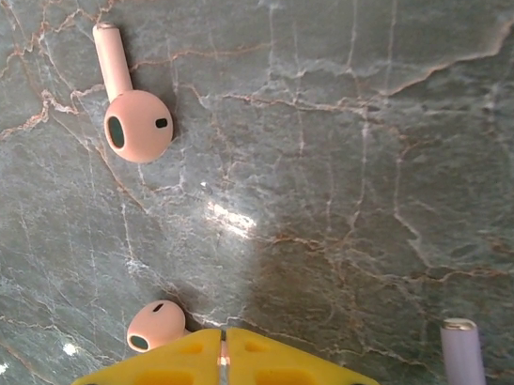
how do i move the hand so it points straight at the earbud near (159, 324), left/right and up/down
0.017 meters to the left, 0.001 meters up.

